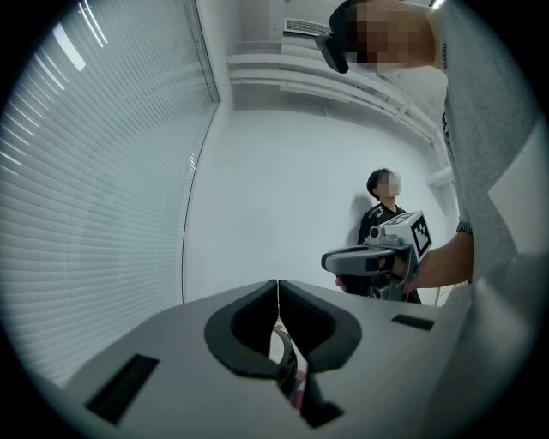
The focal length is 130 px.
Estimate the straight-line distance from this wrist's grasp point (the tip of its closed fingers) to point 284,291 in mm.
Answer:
17

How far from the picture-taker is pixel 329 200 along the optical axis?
3.238 ft

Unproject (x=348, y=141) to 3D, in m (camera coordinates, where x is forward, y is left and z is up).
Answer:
(1.120, -0.751, 0.774)

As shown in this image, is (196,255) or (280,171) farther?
(280,171)

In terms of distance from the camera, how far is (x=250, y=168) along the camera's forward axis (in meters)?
1.003

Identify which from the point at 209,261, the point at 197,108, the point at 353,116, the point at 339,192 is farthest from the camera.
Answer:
the point at 353,116

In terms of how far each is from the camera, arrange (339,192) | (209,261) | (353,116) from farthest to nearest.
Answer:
(353,116), (339,192), (209,261)

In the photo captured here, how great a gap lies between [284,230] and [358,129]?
143.1cm

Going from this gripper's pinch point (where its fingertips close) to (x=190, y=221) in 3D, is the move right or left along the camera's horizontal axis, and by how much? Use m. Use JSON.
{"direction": "left", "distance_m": 0.484}

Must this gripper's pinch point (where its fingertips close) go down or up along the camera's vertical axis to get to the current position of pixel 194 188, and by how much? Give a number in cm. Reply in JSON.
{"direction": "up", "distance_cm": 22.0}

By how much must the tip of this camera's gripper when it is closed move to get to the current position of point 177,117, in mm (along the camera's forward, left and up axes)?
(328, 476, 534)

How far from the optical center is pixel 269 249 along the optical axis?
2.945 feet

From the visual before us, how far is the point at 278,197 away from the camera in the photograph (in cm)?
96.9

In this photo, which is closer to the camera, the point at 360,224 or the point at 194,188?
the point at 194,188

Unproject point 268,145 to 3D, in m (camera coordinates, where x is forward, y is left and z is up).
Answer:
(1.054, 0.059, 0.632)

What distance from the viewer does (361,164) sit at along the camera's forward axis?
42.40 inches

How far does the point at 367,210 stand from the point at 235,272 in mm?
1182

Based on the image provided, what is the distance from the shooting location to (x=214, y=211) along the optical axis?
0.925 m

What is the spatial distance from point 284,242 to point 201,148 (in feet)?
2.772

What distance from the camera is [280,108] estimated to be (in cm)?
116.0

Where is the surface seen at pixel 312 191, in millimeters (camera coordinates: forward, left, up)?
(992, -292, 201)

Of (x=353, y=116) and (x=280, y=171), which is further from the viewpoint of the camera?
(x=353, y=116)

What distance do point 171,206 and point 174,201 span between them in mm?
29

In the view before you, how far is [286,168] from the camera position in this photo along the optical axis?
1.017m

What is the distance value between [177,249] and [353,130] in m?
1.873

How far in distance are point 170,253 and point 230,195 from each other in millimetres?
585

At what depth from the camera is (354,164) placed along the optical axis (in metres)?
1.070
